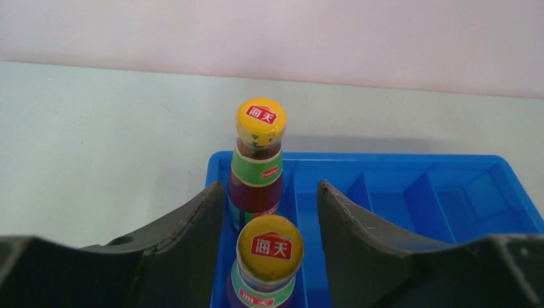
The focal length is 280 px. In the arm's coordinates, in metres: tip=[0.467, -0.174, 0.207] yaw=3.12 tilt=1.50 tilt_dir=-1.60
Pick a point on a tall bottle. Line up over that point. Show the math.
Tall bottle: at (261, 279)
Going straight down, the gripper lands at: (251, 271)
Error right in the image ≈ -0.004 m
Error up in the image ≈ -0.044 m
Image right, in the arm's axes = (cos(yaw), sin(yaw)) = (cos(3.12), sin(3.12)) = (-1.000, 0.022)
Image up, in the arm's axes = (-sin(yaw), cos(yaw)) = (-0.022, -1.000)
Move = error right × image right + error up × image up = -0.004 × (-1.000, 0.022) + (-0.044) × (-0.022, -1.000) = (0.005, 0.044) m
Target = tip + move = (0.467, -0.174) + (0.005, 0.044) = (0.472, -0.130) m
Length of the move = √(0.005² + 0.044²) = 0.044 m
Lined up already (within 0.02 m)? 0.044 ≥ 0.02, so no
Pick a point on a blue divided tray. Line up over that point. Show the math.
Blue divided tray: at (454, 197)
Going straight down, the gripper lands at: (251, 271)
Error right in the image ≈ 0.278 m
Error up in the image ≈ 0.102 m
Image right, in the arm's axes = (cos(yaw), sin(yaw)) = (cos(3.12), sin(3.12)) = (-1.000, 0.022)
Image up, in the arm's axes = (-sin(yaw), cos(yaw)) = (-0.022, -1.000)
Move = error right × image right + error up × image up = 0.278 × (-1.000, 0.022) + 0.102 × (-0.022, -1.000) = (-0.280, -0.096) m
Target = tip + move = (0.467, -0.174) + (-0.280, -0.096) = (0.187, -0.270) m
Length of the move = √((-0.280)² + (-0.096)²) = 0.296 m
Lined up already (within 0.02 m)? 0.296 ≥ 0.02, so no
